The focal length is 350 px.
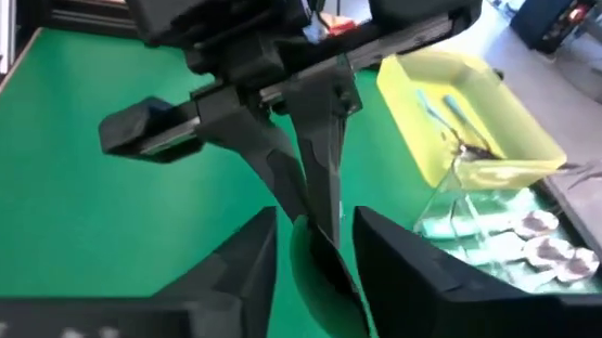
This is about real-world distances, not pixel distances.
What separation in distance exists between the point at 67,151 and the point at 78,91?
0.10m

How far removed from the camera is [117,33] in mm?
511

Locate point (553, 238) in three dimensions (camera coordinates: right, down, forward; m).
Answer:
(0.329, 0.091, 0.467)

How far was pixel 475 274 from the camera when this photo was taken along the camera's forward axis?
68 mm

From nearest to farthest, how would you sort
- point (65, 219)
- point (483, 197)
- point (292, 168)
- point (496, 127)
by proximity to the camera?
point (292, 168)
point (65, 219)
point (483, 197)
point (496, 127)

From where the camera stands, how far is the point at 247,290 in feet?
0.20

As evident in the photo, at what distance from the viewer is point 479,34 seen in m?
3.03

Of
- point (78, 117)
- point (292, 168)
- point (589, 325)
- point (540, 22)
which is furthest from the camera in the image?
point (540, 22)

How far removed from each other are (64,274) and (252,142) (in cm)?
24.6

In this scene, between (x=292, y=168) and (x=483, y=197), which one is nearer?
(x=292, y=168)

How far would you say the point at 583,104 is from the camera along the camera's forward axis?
2.60m

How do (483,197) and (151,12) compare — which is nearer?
(151,12)

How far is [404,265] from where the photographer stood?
0.240 ft

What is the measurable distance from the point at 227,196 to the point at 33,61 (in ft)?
1.06

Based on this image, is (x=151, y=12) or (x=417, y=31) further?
(x=417, y=31)

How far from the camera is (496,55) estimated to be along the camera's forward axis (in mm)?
2802

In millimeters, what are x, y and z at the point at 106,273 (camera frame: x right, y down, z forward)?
(-171, 92, 303)

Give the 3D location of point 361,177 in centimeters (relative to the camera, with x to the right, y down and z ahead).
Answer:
(7.7, 1.0, 45.5)

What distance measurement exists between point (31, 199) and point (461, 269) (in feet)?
1.27

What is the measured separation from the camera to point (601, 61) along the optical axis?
3013 millimetres

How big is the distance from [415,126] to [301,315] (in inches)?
12.04

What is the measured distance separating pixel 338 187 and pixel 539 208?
45.9 cm

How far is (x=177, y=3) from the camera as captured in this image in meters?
0.11
